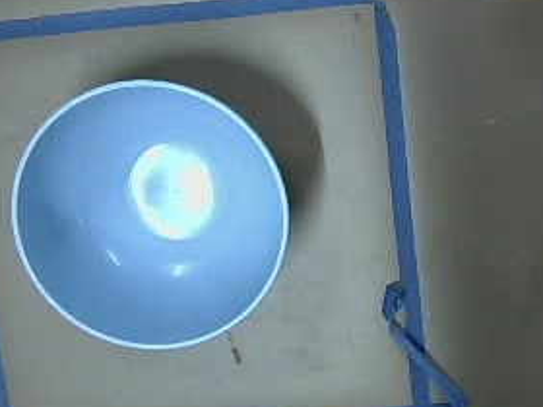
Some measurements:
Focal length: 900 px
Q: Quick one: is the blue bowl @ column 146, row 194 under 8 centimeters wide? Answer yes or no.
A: No.
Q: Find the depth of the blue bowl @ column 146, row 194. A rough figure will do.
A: Approximately 49 centimeters.
